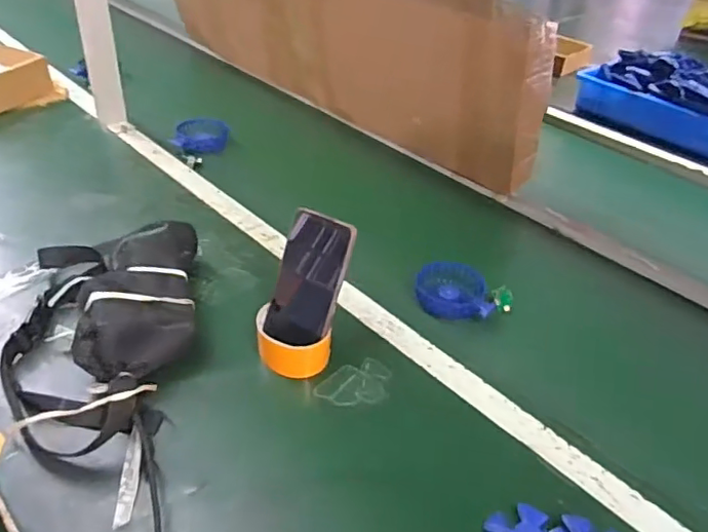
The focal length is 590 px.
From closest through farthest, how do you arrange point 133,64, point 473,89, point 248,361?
point 248,361, point 473,89, point 133,64

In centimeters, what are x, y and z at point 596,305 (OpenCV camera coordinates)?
(42.3, 6.9, 103.0)

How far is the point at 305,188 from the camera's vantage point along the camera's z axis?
4.553ft

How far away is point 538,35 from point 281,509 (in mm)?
667

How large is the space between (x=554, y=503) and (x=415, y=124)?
690 mm

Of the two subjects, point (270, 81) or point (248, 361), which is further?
point (270, 81)

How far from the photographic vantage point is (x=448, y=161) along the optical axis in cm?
103.9

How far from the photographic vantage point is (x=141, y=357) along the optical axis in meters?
0.61

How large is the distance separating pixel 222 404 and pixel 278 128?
0.88 metres

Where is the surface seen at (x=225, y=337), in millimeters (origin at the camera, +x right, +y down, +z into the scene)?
(-152, 84, 697)

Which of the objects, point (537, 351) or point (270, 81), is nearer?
point (537, 351)

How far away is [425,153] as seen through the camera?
1.08m

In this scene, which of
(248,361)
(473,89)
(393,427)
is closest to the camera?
(393,427)

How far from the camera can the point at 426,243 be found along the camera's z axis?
130.4 centimetres

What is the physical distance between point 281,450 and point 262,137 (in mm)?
930

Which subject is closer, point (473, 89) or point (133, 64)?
point (473, 89)

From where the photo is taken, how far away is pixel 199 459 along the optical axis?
22.11 inches

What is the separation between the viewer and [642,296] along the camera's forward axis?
37.78 inches

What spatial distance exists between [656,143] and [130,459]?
1093mm

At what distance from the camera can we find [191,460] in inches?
22.00

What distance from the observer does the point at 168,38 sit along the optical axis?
1.35 m

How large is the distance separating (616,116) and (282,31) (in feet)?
2.24

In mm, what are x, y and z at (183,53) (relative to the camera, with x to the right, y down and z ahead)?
(-392, -487, 1358)
